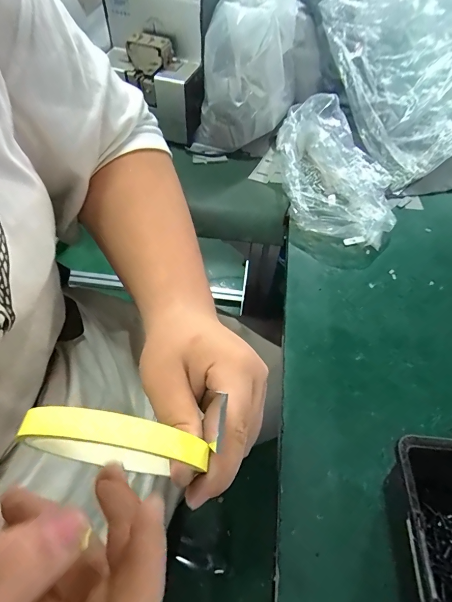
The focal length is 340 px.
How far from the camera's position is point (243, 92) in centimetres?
39.7

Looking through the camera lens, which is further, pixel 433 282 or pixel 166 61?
pixel 166 61

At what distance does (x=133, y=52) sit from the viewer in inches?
15.78

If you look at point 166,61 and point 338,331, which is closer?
point 338,331

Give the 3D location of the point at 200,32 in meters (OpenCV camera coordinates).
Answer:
(-0.030, -0.312, 0.393)

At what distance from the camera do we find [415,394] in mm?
275

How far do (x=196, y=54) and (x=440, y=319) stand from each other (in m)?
0.402

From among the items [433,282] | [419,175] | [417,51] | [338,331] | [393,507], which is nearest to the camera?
[393,507]

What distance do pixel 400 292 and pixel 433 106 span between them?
352 millimetres

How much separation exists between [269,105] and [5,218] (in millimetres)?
361

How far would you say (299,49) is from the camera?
499 mm

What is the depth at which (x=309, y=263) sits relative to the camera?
0.355 m

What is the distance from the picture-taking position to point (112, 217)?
275 millimetres

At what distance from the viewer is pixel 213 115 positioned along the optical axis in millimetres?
413

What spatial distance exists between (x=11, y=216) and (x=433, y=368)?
0.333m

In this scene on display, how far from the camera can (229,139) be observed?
42.7cm

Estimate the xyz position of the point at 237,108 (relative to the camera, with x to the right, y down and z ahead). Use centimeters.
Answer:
(1.4, -22.9, 40.4)

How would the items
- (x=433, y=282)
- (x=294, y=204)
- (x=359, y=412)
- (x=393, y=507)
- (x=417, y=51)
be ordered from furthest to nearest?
(x=417, y=51) → (x=294, y=204) → (x=433, y=282) → (x=359, y=412) → (x=393, y=507)

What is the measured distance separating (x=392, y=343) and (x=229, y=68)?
0.344 metres

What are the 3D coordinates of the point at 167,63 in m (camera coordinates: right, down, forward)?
(-0.070, -0.284, 0.404)

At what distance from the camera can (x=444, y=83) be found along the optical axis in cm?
48.8

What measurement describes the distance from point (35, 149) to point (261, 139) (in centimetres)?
31.2

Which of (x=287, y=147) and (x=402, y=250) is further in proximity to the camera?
(x=287, y=147)
